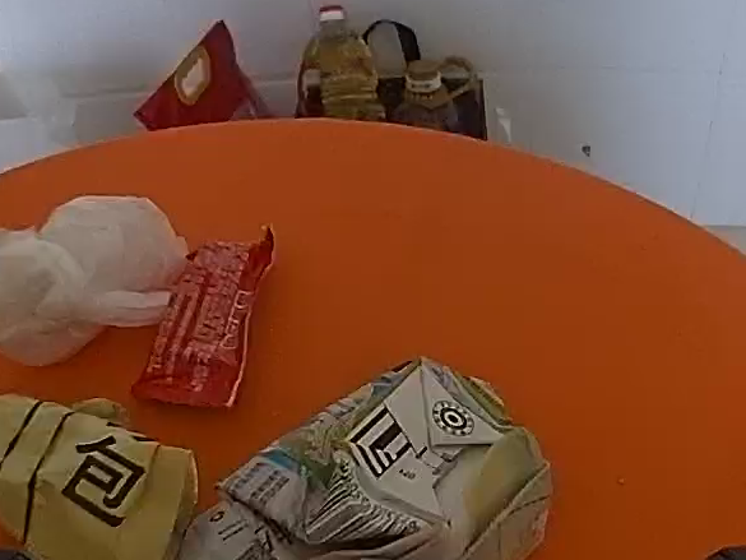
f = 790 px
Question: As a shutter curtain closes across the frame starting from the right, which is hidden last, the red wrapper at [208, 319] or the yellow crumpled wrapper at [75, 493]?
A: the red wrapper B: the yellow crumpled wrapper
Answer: B

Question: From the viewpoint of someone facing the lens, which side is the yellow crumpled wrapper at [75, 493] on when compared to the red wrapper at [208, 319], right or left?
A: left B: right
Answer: B

